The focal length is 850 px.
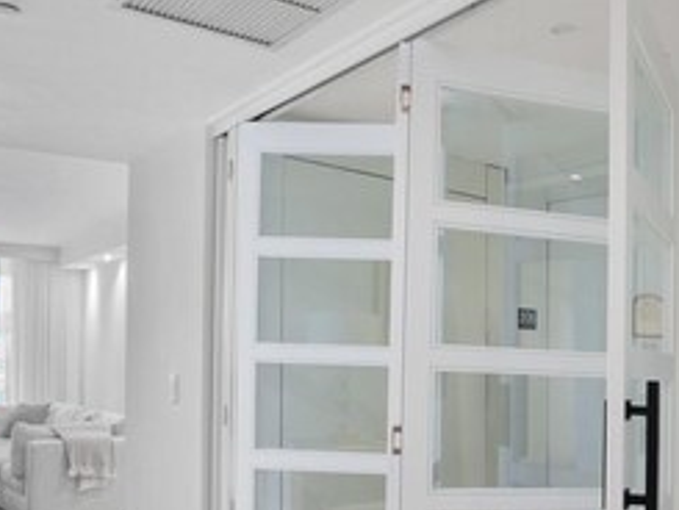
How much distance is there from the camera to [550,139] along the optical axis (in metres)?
2.52

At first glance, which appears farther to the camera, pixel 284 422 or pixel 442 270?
pixel 284 422

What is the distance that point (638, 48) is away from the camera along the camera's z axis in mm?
1856

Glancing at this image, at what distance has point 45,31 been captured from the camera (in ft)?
9.53

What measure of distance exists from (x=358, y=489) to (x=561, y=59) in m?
1.70

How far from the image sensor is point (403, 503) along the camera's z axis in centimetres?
230

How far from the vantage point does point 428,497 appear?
7.52 ft

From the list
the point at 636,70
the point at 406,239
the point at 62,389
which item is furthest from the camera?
the point at 62,389

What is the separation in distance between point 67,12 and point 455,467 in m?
1.75

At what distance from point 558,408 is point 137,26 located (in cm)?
172

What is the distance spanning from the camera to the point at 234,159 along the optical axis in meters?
3.50

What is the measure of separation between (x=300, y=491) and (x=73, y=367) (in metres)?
7.73

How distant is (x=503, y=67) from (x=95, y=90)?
5.55 feet

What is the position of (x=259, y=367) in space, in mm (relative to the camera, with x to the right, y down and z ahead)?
(-300, 446, 3347)

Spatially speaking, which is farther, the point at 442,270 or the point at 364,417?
the point at 364,417

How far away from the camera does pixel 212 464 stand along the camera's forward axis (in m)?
3.54

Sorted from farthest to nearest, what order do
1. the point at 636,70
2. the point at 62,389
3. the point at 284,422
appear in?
1. the point at 62,389
2. the point at 284,422
3. the point at 636,70

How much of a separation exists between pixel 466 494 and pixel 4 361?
9195 mm

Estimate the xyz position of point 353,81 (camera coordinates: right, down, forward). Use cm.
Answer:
(7, -60, 315)

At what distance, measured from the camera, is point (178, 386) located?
12.5 feet

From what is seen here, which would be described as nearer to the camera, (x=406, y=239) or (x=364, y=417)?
(x=406, y=239)

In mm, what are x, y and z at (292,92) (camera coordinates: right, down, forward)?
(-150, -564, 3207)

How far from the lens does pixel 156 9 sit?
2.67m
